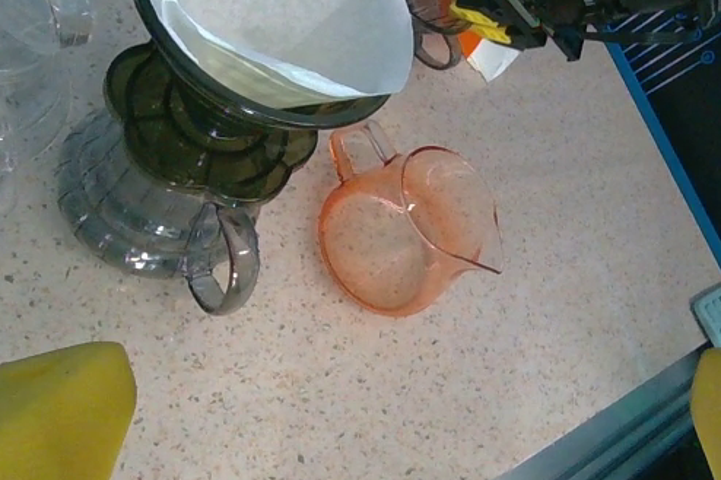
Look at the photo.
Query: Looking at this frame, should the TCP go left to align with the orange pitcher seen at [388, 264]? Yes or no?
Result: Yes
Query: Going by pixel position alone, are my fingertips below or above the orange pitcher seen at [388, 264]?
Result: The fingertips appear below the orange pitcher seen at [388, 264] in the frame.
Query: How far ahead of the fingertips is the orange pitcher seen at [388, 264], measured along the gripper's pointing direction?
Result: 0.261 m along the approach axis.
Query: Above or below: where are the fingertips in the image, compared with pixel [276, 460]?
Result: The fingertips appear above pixel [276, 460] in the image.
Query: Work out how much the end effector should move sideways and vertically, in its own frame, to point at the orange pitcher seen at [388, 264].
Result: Move 0.016 m left and 0.172 m down.
